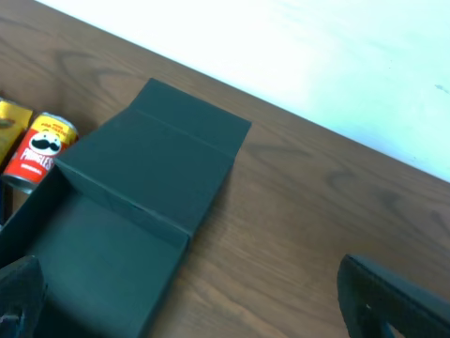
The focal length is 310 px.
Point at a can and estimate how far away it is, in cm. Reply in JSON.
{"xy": [52, 135], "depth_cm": 41.8}
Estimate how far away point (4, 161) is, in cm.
42.7
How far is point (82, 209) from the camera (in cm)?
44.0
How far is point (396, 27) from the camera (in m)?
0.382
